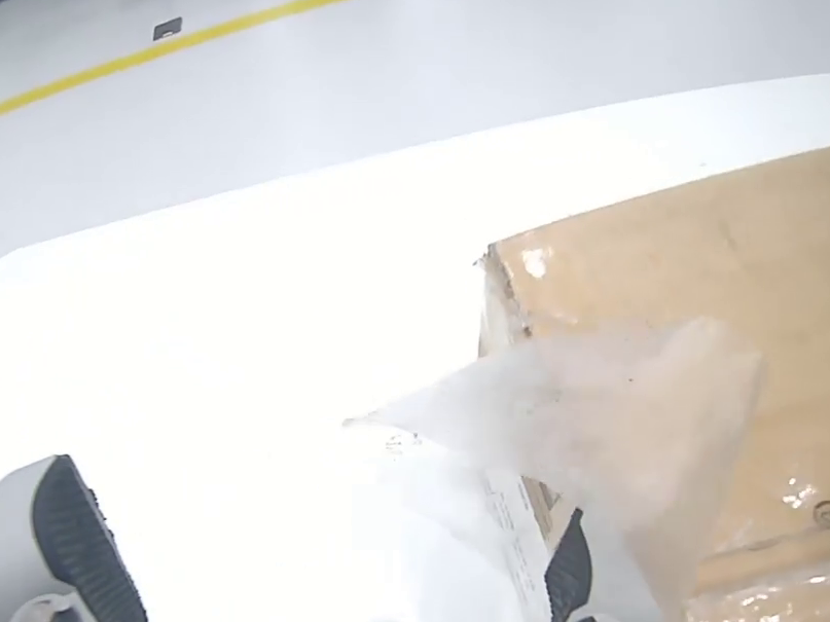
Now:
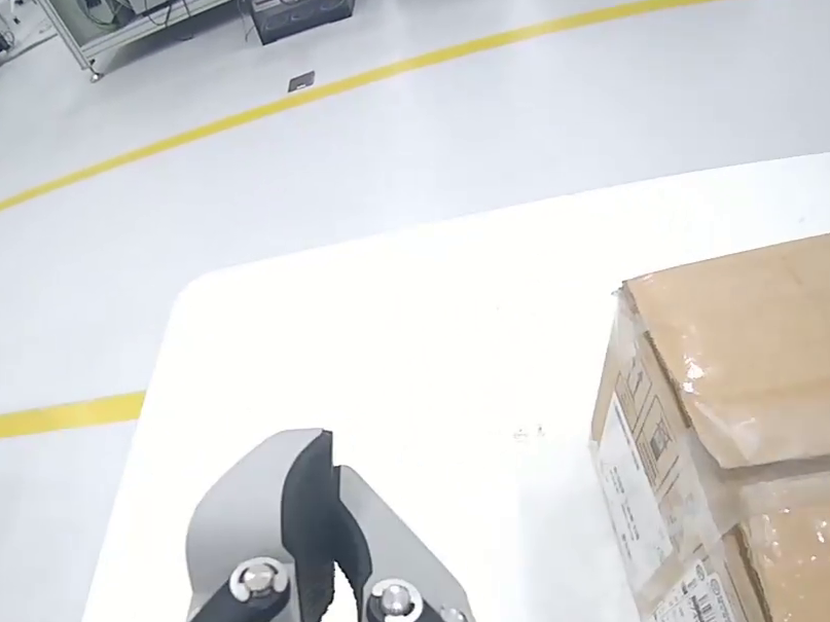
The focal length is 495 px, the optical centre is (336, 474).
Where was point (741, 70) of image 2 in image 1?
[624, 16]
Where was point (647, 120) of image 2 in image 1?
[533, 70]
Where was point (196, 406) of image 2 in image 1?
[1, 426]
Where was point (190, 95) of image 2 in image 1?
[45, 45]
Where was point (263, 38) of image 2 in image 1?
out of view
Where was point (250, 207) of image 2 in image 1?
[117, 170]
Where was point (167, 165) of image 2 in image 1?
[20, 124]
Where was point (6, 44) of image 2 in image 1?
out of view
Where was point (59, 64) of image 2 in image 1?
out of view
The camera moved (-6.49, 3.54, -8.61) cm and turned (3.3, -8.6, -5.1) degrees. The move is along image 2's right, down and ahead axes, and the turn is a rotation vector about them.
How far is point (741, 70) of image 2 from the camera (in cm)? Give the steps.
Same point in image 1: (624, 16)
Lens distortion: too large to triangulate
Estimated depth ≈ 131.9 cm
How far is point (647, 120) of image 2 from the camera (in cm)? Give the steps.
Same point in image 1: (533, 70)
Lens distortion: too large to triangulate
Estimated depth ≈ 134.0 cm
